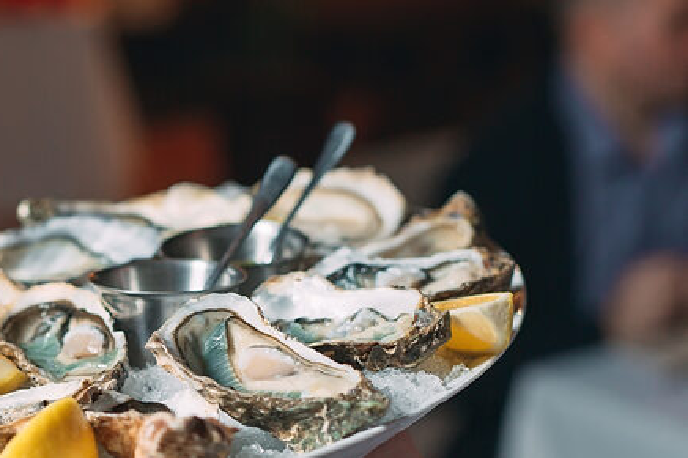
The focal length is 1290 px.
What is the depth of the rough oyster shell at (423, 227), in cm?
73.9
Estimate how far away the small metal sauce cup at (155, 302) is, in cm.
66.7
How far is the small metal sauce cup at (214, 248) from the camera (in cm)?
74.2
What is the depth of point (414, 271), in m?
0.666
